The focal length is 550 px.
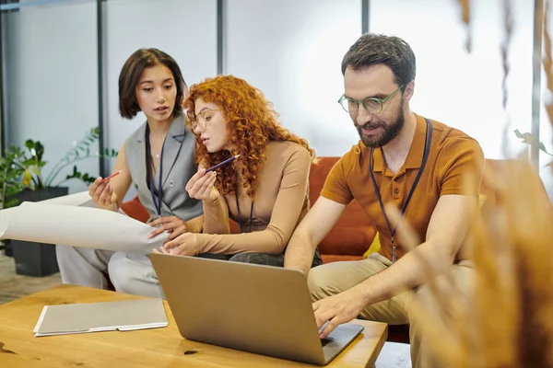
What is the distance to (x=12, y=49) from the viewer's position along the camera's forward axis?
14.8 ft

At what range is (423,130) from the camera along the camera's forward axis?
1715mm

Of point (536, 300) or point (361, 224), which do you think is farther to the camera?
point (361, 224)

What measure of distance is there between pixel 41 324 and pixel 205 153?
91 centimetres

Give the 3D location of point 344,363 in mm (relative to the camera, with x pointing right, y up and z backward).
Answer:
(141, -376, -1146)

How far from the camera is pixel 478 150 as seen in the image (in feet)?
5.22

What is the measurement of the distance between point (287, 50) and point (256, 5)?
38cm

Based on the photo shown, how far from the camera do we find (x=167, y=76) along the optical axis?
2.28 meters

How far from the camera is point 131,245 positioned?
2.00 m

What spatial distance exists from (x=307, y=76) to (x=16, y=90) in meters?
2.53

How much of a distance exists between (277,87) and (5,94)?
7.95 ft

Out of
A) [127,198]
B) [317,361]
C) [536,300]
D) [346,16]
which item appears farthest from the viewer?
[127,198]

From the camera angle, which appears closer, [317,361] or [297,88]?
[317,361]

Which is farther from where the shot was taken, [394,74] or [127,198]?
[127,198]

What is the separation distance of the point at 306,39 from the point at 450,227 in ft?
7.69

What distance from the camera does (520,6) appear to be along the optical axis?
33 cm

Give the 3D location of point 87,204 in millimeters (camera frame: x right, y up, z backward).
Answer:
(-800, -88, -2318)

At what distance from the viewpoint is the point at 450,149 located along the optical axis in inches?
64.6

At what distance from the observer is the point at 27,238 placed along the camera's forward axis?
1945mm

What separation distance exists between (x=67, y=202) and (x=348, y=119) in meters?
1.85

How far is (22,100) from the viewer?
4512 mm

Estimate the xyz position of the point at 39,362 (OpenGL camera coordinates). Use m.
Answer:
(-0.52, -0.40, -1.21)

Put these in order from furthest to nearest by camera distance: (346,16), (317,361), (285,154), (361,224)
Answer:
(346,16)
(361,224)
(285,154)
(317,361)
